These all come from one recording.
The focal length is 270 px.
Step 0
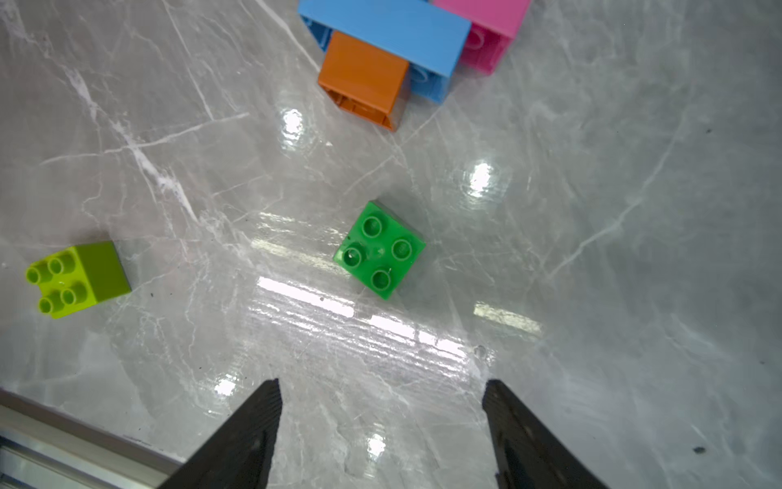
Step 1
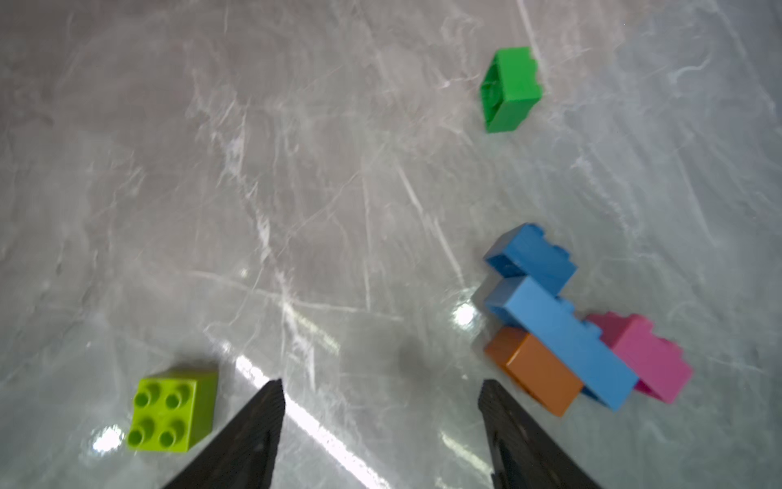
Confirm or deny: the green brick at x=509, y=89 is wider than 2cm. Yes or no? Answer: Yes.
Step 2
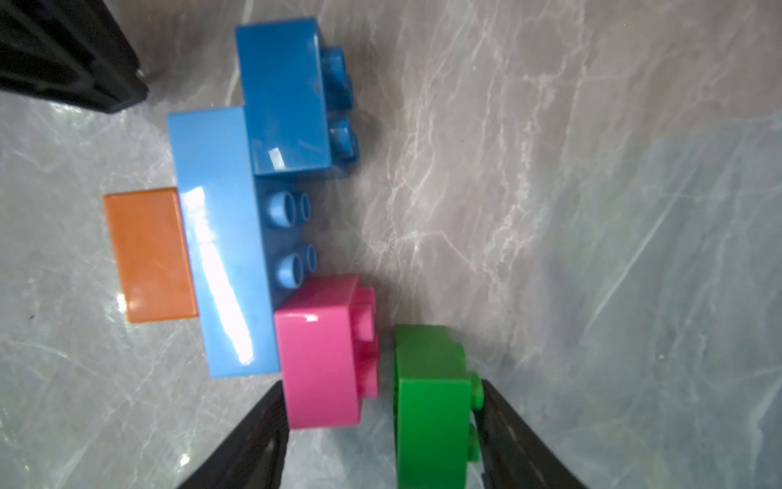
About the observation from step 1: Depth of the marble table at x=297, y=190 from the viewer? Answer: 18.0cm.
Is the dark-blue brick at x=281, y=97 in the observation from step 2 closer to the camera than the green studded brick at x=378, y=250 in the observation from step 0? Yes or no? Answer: Yes.
